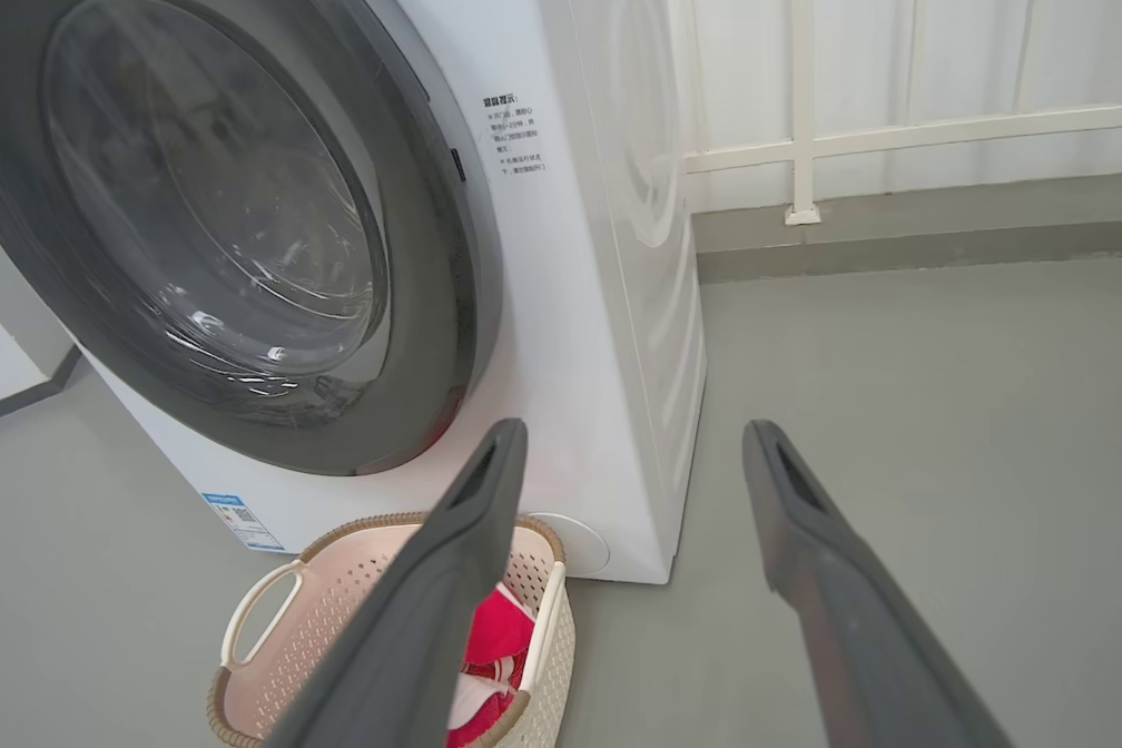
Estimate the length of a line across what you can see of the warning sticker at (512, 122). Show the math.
True size ≈ 4.5 cm
Edge pixels: (507, 94), (522, 174)
Size in the image = √((522 - 507)² + (174 - 94)²) = 81 px
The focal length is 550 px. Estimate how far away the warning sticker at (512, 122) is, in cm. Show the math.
Depth = focal length × true size / size in the image = 550 × 4.5 / 81 = 30.6 cm
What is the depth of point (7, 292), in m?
1.254
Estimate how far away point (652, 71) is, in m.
0.533
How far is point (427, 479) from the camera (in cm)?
53.9
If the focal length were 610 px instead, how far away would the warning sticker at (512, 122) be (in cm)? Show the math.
Depth = focal length × true size / size in the image = 610 × 4.5 / 81 = 33.9 cm
